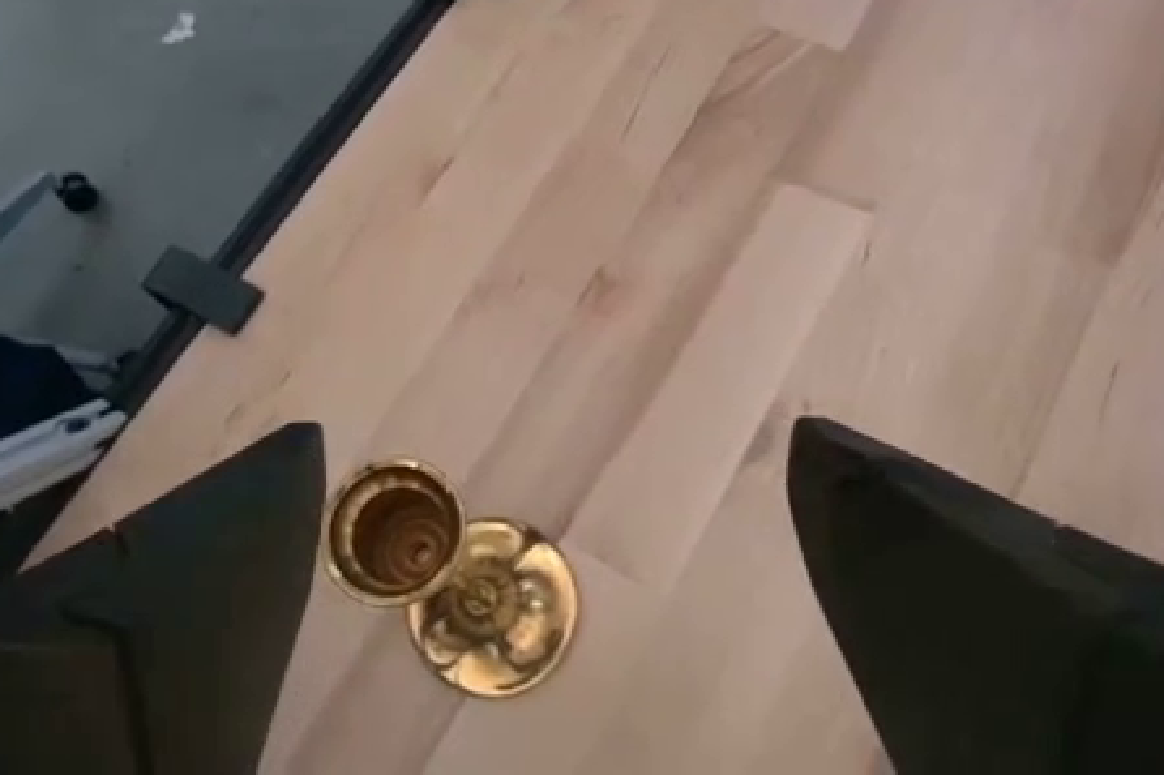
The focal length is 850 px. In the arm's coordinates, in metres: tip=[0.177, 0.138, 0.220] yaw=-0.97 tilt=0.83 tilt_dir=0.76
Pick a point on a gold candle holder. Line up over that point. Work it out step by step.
Gold candle holder: at (478, 577)
Going straight down, the gripper lands at: (618, 638)
Offset right in the picture: about -0.053 m
Offset up in the picture: about 0.022 m
Picture right, in the arm's axes = (cos(yaw), sin(yaw)) = (cos(-0.97), sin(-0.97)) = (0.565, -0.825)
Picture up, in the arm's axes = (-sin(yaw), cos(yaw)) = (0.825, 0.565)
Move = offset right * picture right + offset up * picture up = -0.053 * (0.565, -0.825) + 0.022 * (0.825, 0.565) = (-0.012, 0.056) m
Target = tip + move = (0.177, 0.138) + (-0.012, 0.056) = (0.165, 0.194) m
Distance to move = sqrt((-0.012)^2 + 0.056^2) = 0.057 m
Already lined up (within 0.02 m)? 0.057 >= 0.02, so no
